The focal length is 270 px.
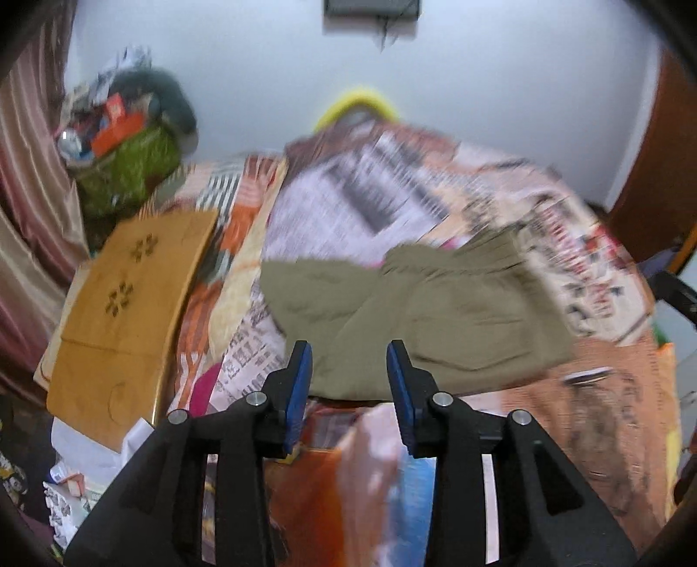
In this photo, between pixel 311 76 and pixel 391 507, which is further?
pixel 311 76

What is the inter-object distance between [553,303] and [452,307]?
0.387ft

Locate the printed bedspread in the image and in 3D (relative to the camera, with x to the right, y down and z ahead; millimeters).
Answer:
[357, 205], at (13, -131, 448)

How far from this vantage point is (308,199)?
0.446 meters

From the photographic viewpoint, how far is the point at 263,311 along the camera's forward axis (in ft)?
1.022

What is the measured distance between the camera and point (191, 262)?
0.423 m

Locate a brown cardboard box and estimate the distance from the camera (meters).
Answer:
[126,314], 0.345 meters

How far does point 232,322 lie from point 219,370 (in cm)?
8.2

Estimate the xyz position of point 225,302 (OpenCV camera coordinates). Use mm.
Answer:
(-174, 29, 344)

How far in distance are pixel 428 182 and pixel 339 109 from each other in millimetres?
929

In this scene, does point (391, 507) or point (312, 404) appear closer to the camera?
point (391, 507)

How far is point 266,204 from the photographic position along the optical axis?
0.524m

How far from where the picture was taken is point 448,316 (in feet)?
0.808

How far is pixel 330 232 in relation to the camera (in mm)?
411

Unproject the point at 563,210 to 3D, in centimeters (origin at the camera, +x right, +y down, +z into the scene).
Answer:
(43.2, -14.4, 40.0)

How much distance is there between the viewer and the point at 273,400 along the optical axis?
0.081 m

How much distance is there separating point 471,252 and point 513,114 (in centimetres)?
138.7

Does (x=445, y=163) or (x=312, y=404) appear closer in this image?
(x=312, y=404)

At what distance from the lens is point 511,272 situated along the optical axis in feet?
0.855
